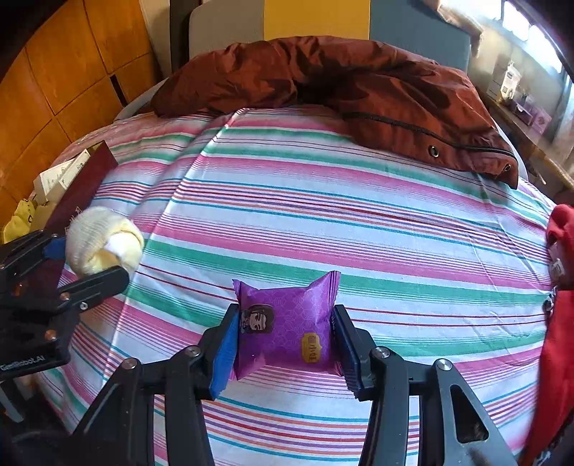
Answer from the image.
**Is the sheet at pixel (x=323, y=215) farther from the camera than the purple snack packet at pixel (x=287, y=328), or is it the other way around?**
The sheet

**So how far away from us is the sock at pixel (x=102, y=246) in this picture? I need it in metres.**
0.10 metres

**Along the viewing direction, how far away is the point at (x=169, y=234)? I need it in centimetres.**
17 centimetres

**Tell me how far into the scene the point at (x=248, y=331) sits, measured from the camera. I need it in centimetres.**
10 centimetres

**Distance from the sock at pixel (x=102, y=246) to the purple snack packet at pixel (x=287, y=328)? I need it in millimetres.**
115 millimetres

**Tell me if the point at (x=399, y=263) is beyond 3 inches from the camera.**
Yes

